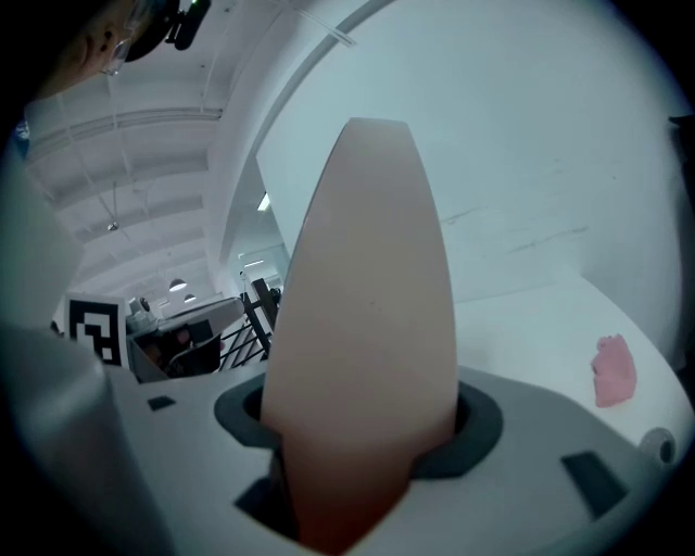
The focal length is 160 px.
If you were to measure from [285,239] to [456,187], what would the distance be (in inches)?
41.30

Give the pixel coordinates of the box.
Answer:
(364, 304)

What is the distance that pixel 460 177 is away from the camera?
40.4cm

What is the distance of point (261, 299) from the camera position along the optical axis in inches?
78.97

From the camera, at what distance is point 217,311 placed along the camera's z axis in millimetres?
142

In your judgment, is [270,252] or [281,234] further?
[270,252]

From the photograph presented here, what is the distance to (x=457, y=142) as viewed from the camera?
36.7cm

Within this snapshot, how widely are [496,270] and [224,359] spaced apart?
398.0 centimetres

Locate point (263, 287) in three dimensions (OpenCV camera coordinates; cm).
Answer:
(-118.2, 13.8, 205.7)

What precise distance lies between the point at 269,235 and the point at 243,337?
3.143 meters

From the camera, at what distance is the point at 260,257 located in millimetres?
4717

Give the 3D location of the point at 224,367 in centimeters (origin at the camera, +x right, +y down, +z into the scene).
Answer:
(-246.6, 176.6, 248.2)

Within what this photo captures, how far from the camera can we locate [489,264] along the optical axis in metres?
0.432

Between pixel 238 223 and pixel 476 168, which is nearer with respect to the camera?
pixel 476 168

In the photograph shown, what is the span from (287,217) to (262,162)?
1.831 feet

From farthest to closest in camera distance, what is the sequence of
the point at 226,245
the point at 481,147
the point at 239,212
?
the point at 226,245
the point at 239,212
the point at 481,147

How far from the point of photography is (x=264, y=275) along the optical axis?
4.811 m

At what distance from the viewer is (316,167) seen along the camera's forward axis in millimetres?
732
